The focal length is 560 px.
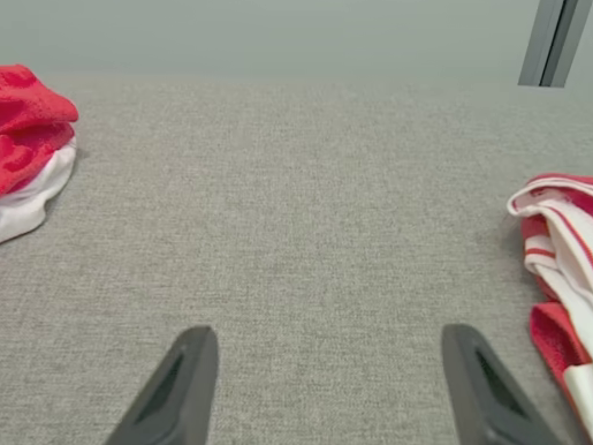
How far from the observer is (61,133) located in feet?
0.95

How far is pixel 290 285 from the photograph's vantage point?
0.22 meters

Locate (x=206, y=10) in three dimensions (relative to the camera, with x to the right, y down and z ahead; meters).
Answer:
(-0.098, -0.233, 0.672)

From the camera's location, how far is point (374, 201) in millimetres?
264

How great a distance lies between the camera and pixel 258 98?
0.38 metres

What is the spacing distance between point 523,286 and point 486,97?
211 millimetres

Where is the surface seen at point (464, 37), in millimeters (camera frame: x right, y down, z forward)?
(199, -217, 686)

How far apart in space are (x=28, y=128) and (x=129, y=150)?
0.156 feet

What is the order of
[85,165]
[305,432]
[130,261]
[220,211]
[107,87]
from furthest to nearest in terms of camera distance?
[107,87], [85,165], [220,211], [130,261], [305,432]

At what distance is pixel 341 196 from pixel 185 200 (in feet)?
0.23

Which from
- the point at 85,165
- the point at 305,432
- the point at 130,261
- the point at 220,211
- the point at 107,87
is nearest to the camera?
the point at 305,432

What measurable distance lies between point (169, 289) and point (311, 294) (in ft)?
0.17

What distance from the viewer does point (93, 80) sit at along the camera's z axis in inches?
15.83

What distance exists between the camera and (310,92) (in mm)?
390

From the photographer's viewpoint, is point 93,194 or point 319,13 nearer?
point 93,194

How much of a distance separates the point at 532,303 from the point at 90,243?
0.580ft

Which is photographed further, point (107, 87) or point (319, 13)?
point (319, 13)

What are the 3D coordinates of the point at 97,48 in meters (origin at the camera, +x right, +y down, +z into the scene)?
(-0.226, -0.195, 0.693)

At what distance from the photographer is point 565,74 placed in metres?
0.71

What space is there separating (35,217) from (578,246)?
0.703 feet

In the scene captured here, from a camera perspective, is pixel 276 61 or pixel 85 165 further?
pixel 276 61

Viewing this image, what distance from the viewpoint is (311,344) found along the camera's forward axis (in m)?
0.19

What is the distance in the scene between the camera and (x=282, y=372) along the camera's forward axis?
18.3cm
